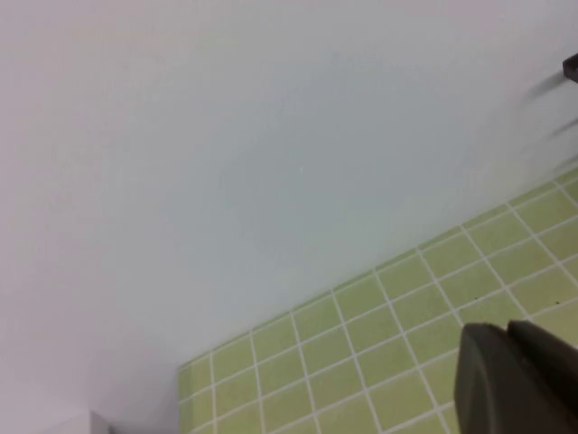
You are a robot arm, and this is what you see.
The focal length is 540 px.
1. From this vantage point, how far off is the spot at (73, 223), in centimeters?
40.4 cm
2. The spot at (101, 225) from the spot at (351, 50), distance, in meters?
0.221 m
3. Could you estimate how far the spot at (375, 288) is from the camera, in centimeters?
49.3 cm
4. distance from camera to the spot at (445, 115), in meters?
0.415 m
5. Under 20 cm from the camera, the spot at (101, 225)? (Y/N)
N
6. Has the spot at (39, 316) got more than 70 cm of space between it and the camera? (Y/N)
N
